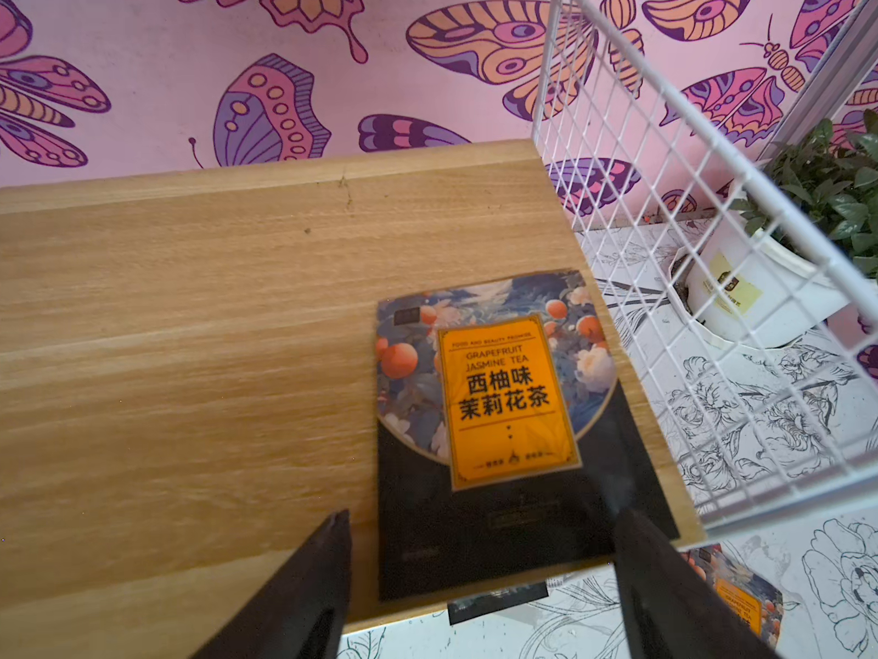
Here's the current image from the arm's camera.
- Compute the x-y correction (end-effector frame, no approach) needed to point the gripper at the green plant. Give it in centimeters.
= 31.3 right, 4.5 up
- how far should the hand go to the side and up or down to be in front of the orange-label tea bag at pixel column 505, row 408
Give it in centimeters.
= 0.6 right, 1.3 up
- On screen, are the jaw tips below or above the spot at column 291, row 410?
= below
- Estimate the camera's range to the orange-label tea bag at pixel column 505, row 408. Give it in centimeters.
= 11.7
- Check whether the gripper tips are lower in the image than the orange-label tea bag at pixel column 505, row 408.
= yes
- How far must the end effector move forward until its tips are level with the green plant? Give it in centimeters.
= 25.5
